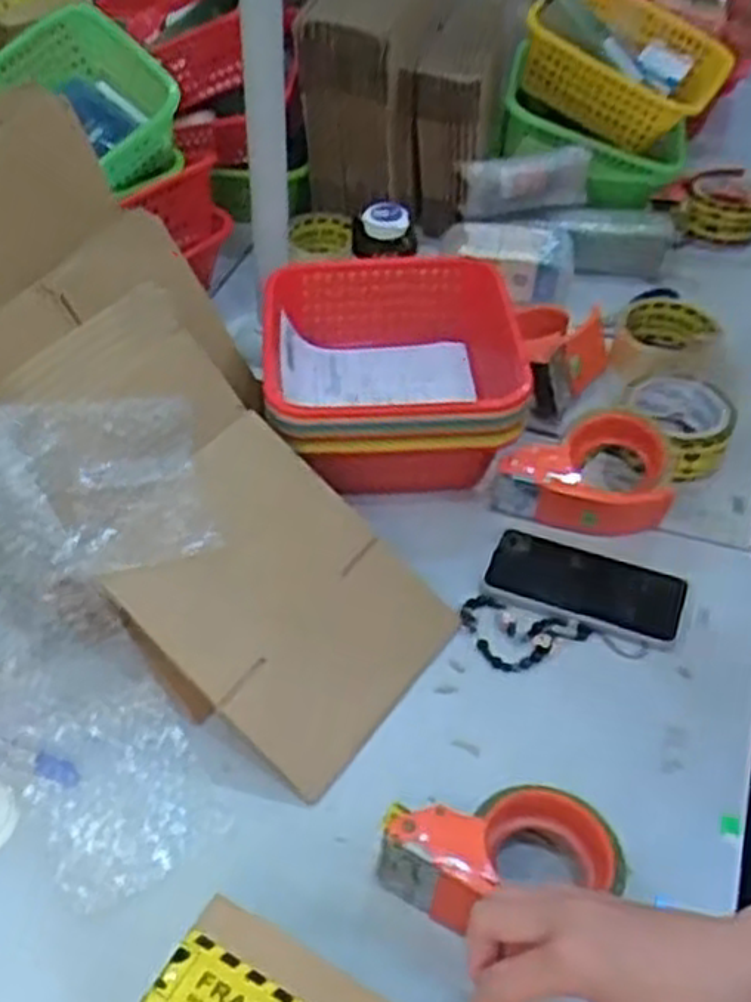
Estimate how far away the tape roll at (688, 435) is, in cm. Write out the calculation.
Edges: (645, 376), (711, 474)
True size parallel to the image plane ≈ 10.9 cm
Size in the image = sqrt((711 - 645)^2 + (474 - 376)^2) = 118 px
Focal length ≈ 1010 px
Depth = focal length * true size / size in the image = 1010 * 10.9 / 118 = 93.3 cm
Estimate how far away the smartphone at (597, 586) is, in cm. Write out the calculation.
Edges: (490, 559), (681, 615)
True size parallel to the image plane ≈ 16.3 cm
Size in the image = sqrt((681 - 490)^2 + (615 - 559)^2) = 199 px
Depth = focal length * true size / size in the image = 1010 * 16.3 / 199 = 82.7 cm
